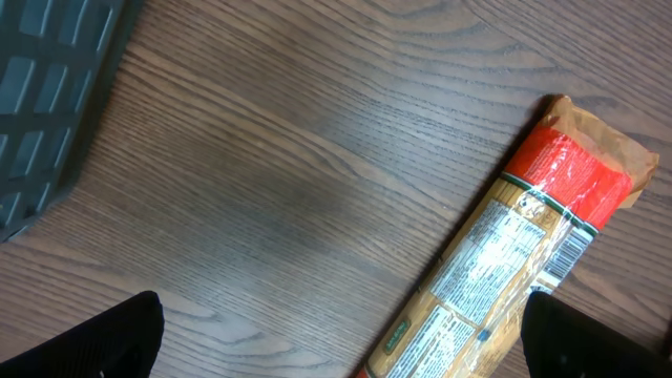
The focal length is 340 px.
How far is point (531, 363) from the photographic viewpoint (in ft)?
0.275

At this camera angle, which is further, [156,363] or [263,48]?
[156,363]

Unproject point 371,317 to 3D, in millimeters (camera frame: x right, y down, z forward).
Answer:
(27, 104, 277)

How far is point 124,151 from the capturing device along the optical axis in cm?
24.5

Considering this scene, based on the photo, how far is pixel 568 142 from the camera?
22.6cm

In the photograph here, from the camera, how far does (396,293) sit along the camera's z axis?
0.897 feet

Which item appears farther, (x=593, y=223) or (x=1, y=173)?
(x=593, y=223)

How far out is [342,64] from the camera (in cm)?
23.9

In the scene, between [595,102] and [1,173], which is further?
[595,102]

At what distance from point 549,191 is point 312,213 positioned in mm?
166

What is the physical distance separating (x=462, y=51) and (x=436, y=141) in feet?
0.212

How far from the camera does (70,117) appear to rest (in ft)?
0.632

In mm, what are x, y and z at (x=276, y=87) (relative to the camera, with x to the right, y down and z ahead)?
(-43, -72, 240)

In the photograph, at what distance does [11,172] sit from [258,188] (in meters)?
0.135

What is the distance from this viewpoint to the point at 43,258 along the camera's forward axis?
25.9 centimetres

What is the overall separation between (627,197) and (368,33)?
22.5 centimetres

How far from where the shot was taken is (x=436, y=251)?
0.268 meters

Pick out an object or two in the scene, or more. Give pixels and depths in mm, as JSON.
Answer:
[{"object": "pasta bag", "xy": [516, 252], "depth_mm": 233}]
